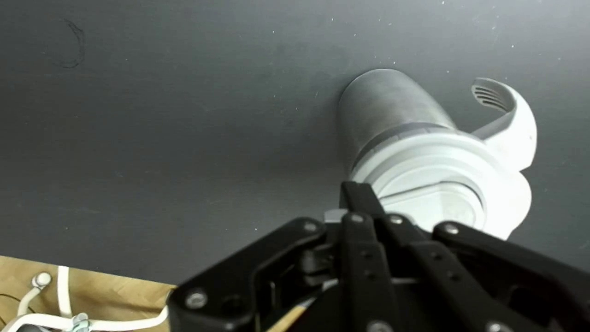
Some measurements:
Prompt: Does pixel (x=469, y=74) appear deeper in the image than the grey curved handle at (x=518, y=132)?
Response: Yes

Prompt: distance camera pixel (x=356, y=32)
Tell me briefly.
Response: Somewhere near 36.8 cm.

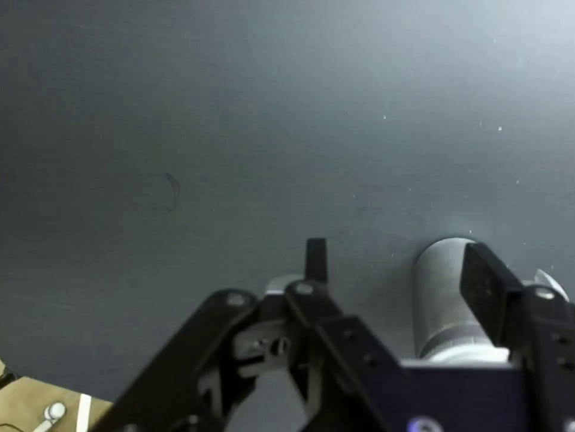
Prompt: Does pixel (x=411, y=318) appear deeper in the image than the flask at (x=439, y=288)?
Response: Yes

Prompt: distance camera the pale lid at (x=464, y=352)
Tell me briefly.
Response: Somewhere near 27.7 cm.

